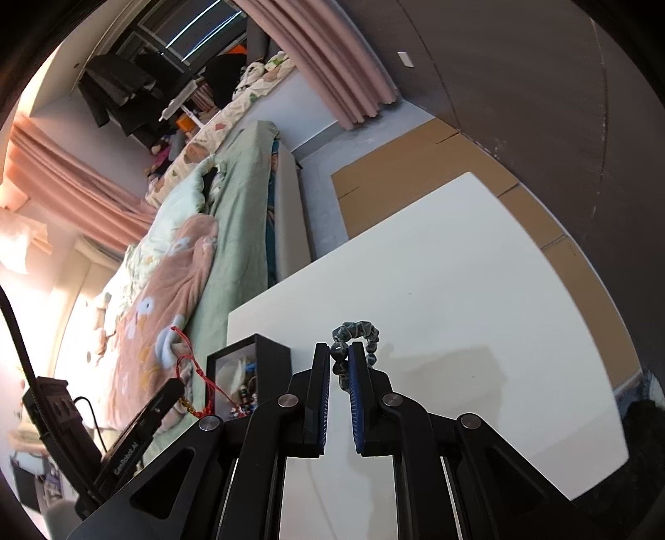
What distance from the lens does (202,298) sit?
529mm

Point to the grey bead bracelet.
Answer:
(360,332)

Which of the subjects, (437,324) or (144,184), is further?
(144,184)

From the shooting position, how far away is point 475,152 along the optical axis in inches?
32.17

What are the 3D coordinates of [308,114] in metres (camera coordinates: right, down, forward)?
(-0.177, -1.090, 1.356)

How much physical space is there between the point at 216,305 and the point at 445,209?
439mm

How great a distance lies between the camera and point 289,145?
1.50 meters

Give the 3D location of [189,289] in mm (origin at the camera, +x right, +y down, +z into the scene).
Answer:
(-343, 8, 531)

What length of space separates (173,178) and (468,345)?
1.98 meters

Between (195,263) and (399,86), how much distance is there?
150.8 cm

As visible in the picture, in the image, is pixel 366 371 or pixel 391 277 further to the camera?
pixel 391 277

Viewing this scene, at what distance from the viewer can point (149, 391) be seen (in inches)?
14.42

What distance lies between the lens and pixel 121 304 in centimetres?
97.0

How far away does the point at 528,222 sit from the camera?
598mm

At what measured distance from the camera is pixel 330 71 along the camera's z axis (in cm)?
102.6

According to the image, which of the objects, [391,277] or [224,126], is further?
[224,126]

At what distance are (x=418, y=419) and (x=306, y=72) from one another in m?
1.53

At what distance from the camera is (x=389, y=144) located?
114.6 centimetres
